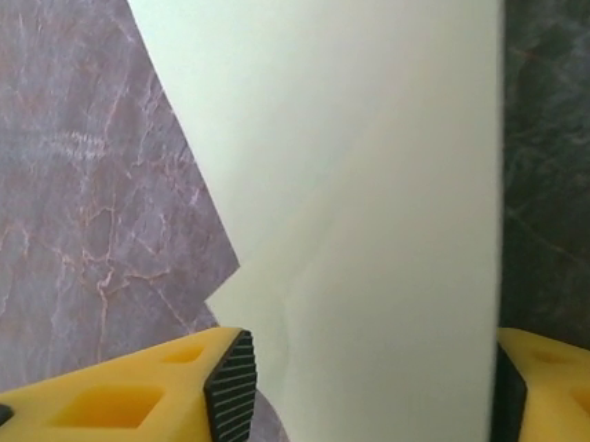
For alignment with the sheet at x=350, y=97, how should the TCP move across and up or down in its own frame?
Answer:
left 0.3 cm; up 3.4 cm
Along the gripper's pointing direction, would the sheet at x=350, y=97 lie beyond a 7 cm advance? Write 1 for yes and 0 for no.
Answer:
0
